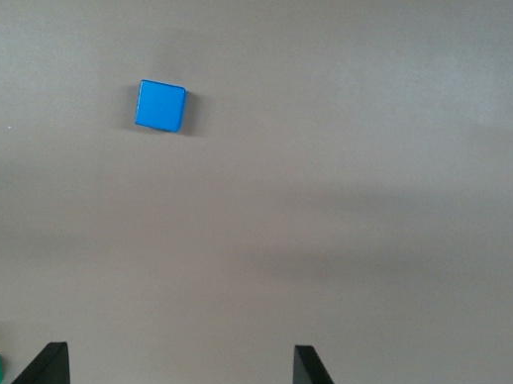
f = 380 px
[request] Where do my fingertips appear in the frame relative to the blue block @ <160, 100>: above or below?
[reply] below
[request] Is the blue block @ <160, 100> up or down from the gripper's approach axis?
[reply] up
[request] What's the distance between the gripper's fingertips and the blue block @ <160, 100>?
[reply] 318 mm
